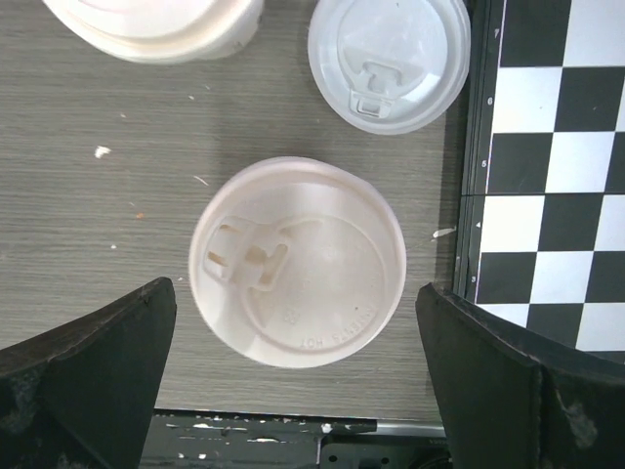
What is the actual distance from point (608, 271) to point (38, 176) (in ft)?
1.22

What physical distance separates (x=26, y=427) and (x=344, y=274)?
0.379ft

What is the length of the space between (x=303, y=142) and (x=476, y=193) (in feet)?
0.36

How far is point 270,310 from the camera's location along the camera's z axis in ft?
0.56

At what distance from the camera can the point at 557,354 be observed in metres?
0.08

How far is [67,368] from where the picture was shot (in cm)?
7.9

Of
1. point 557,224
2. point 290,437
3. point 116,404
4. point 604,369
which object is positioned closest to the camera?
point 604,369

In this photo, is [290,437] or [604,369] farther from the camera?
[290,437]

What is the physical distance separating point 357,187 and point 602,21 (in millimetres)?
185

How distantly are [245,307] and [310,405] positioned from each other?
7.19 inches

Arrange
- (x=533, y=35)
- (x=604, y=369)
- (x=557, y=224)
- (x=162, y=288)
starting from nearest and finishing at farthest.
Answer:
1. (x=604, y=369)
2. (x=162, y=288)
3. (x=533, y=35)
4. (x=557, y=224)

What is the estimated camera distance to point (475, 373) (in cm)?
10.0

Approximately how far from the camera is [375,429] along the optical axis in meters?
0.33

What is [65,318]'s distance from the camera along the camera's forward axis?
0.30 m

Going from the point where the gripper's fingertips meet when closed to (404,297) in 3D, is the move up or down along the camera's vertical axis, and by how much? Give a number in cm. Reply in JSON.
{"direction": "down", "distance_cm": 2.4}

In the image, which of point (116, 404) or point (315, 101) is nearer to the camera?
point (116, 404)

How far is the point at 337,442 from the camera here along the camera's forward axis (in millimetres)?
321

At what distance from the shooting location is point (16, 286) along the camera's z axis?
289mm

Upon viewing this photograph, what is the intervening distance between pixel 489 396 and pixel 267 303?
0.312 feet

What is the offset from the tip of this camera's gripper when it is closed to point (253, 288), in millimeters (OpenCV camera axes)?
(-17, 1, 17)

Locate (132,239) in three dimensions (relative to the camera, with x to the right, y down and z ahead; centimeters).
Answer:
(-12.2, 0.4, 28.2)

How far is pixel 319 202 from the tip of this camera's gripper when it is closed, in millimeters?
34

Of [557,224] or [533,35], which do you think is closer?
[533,35]

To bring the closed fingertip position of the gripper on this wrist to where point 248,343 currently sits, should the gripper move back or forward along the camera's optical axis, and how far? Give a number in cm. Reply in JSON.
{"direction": "forward", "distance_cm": 2.7}

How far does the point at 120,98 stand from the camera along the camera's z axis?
0.846 feet

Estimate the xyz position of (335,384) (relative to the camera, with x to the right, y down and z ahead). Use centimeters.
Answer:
(1.7, 11.2, 31.4)

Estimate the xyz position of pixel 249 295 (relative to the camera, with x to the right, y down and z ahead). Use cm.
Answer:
(-2.5, 2.4, 16.6)
